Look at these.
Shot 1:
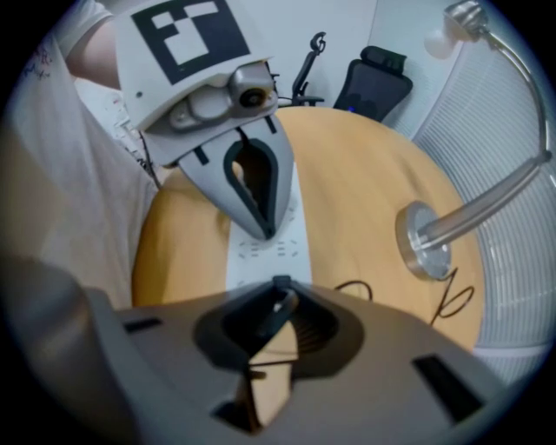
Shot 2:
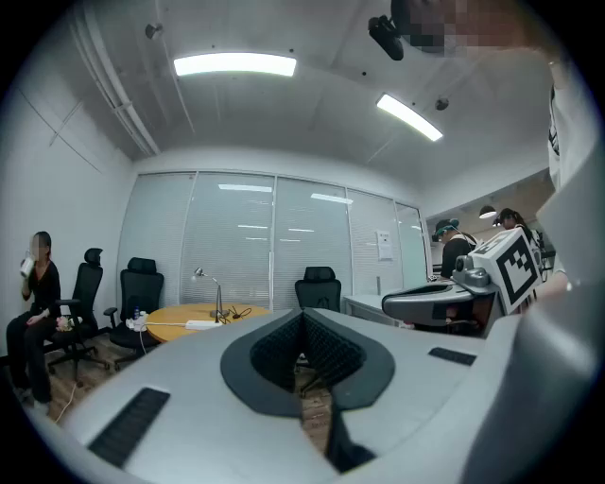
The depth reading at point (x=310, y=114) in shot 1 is 37 centimetres.
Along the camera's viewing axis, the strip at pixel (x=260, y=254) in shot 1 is 15 centimetres out.
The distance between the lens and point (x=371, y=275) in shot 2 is 199 centimetres.
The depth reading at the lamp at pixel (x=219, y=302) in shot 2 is 100 centimetres.
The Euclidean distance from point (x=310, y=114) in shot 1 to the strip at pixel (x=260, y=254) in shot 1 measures 47 centimetres.
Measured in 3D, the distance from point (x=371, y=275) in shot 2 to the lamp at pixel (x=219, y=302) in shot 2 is 197 centimetres.
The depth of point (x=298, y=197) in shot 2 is 193 centimetres.
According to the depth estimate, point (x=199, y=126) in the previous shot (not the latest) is 7 centimetres from the camera.
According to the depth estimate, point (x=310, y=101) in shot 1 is 79 centimetres from the camera.
